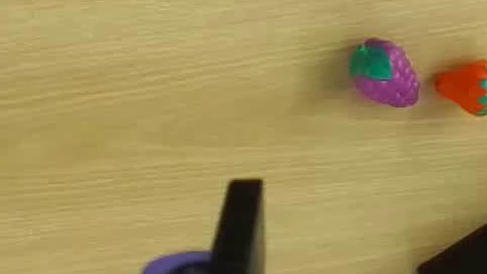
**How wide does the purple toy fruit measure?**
Around 5.9 centimeters across.

